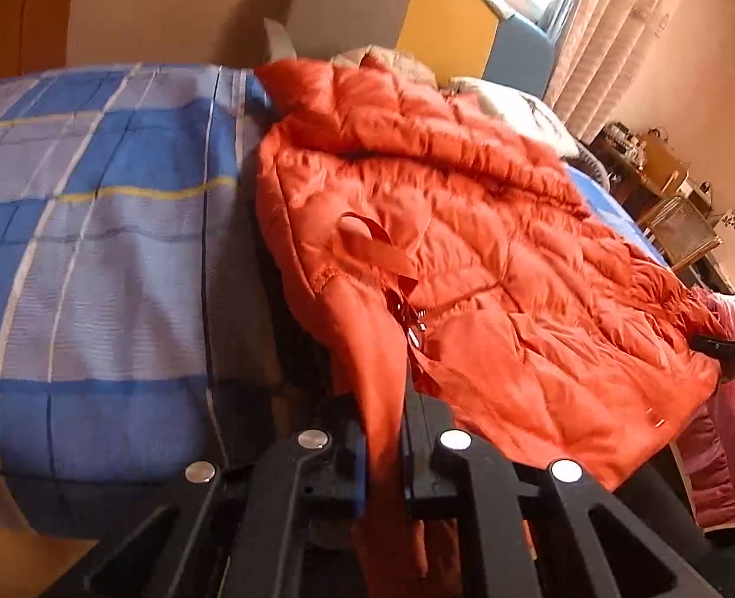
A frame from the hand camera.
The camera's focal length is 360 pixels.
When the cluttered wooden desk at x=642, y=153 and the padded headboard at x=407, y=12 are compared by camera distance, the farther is the cluttered wooden desk.
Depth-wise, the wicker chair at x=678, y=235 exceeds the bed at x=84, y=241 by 1044 millimeters.
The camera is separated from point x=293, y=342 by 189 millimeters.
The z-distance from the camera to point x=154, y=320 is 165 millimeters.
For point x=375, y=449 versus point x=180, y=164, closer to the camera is point x=375, y=449.
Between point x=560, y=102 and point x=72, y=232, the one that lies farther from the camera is point x=560, y=102.
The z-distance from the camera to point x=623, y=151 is 1562 millimeters.
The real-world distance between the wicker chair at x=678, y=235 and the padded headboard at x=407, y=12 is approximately 1512 millimeters.
